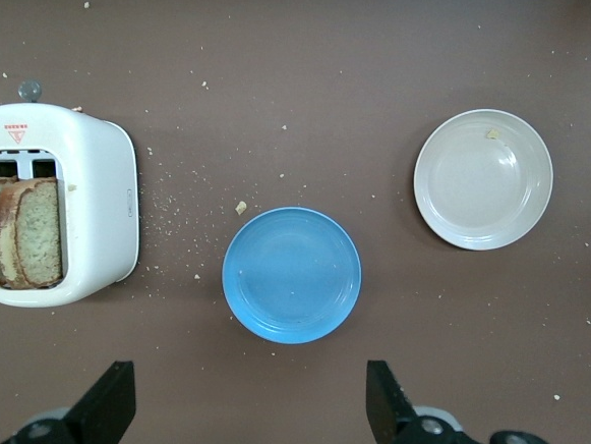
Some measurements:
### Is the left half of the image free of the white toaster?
No

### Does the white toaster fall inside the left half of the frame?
Yes

